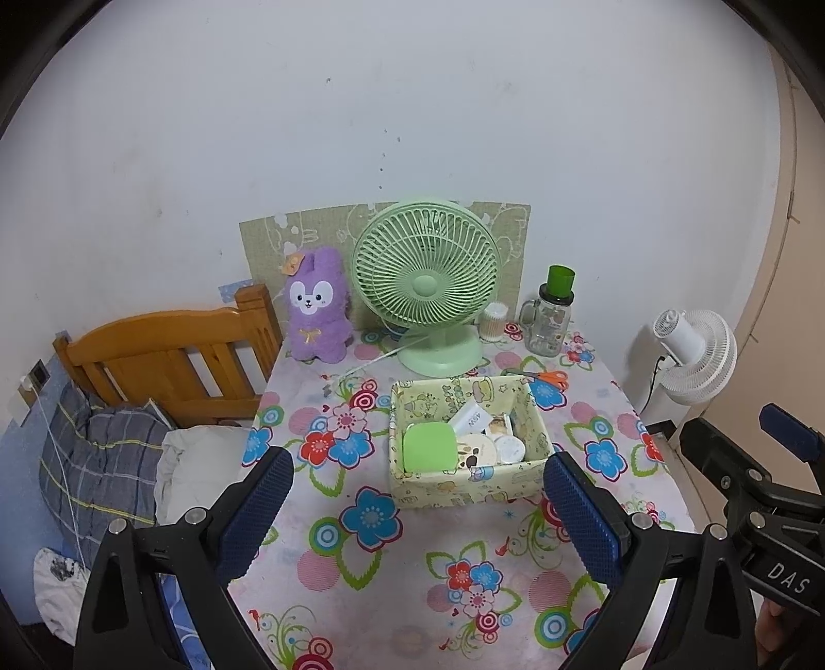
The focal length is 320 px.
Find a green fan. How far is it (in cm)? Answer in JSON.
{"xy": [425, 261], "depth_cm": 41.2}
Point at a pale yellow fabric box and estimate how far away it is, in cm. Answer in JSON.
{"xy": [433, 399], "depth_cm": 47.0}
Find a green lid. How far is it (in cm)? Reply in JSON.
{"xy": [560, 278], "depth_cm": 53.9}
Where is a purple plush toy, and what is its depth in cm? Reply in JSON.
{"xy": [316, 291], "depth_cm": 58.2}
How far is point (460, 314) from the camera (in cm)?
48.2
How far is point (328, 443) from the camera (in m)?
0.490
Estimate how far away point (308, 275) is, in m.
0.584
